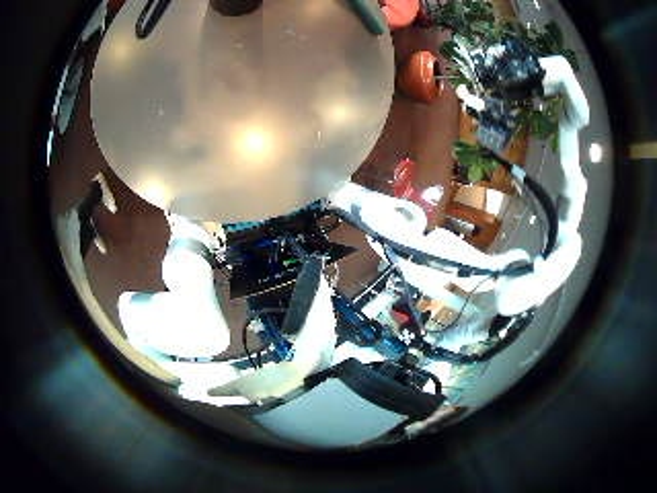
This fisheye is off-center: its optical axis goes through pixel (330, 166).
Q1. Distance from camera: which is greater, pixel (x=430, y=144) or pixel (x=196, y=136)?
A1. pixel (x=430, y=144)

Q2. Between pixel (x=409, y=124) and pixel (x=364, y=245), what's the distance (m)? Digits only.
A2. 1.93

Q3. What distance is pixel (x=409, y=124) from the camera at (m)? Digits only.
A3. 2.12

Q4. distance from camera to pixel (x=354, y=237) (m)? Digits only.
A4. 1.93

